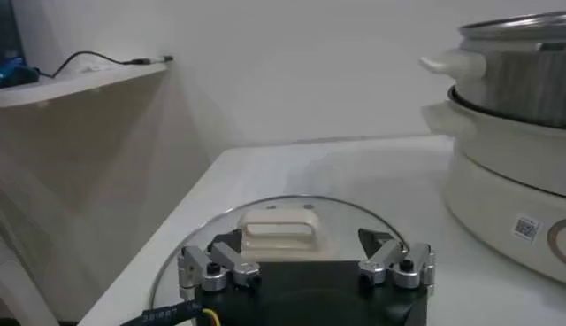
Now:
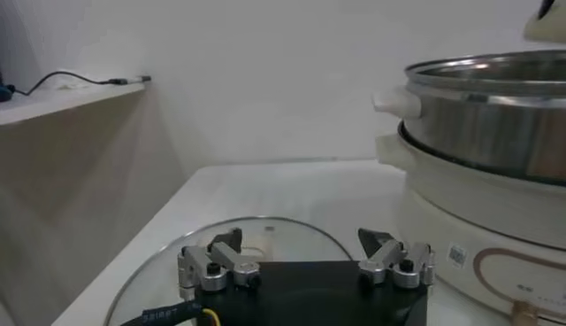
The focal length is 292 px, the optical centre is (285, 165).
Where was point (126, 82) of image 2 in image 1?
[149, 62]
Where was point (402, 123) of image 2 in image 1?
[453, 89]
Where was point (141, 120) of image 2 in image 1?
[163, 103]
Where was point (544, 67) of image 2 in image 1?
out of view
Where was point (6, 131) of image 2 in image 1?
[31, 117]
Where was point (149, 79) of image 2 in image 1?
[171, 59]
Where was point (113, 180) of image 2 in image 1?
[137, 164]
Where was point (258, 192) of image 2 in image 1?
[288, 172]
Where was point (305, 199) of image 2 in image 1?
[339, 178]
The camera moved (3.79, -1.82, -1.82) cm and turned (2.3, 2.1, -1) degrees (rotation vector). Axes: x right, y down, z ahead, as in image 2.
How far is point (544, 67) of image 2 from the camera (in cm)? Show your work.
Same point in image 1: out of view, so can't triangulate
Estimated depth ≈ 39.0 cm
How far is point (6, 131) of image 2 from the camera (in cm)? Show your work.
Same point in image 1: (31, 117)
Lens distortion: small
With the camera's turn undone = (31, 117) rotated by (-2.3, -2.1, 1) degrees = (14, 123)
Disparity in x = 14 - 6 = 8 px, too small to triangulate
Estimated depth ≈ 74.1 cm
